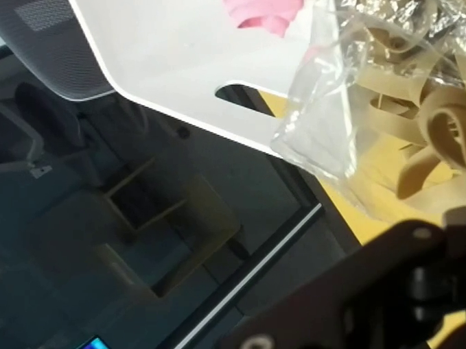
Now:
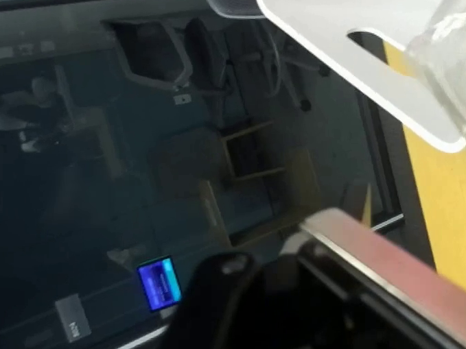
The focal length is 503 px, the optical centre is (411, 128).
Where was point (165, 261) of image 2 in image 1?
[94, 342]
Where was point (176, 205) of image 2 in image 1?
[79, 281]
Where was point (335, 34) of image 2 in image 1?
[202, 93]
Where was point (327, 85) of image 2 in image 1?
hidden
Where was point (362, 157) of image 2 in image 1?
[260, 163]
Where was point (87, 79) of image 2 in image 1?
out of view
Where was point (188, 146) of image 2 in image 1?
[68, 216]
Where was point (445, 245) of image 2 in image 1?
[366, 232]
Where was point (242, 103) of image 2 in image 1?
[112, 151]
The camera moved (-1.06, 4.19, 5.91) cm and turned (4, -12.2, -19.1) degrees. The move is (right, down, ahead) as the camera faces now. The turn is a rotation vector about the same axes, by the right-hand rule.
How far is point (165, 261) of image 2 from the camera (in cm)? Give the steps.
In image 1: (94, 342)
Lens distortion: small
Without the rotation = (94, 342) rotated by (-4, 12.2, 19.1) degrees = (170, 267)
Shift in y = 267 − 261 = 6 px, too small to triangulate
Depth ≈ 194.8 cm
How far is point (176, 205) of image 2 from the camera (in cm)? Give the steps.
In image 1: (79, 281)
Lens distortion: small
Without the rotation = (79, 281) rotated by (-4, 12.2, 19.1) degrees = (178, 210)
Shift in y = 210 − 205 = 5 px, too small to triangulate
Depth ≈ 342.1 cm
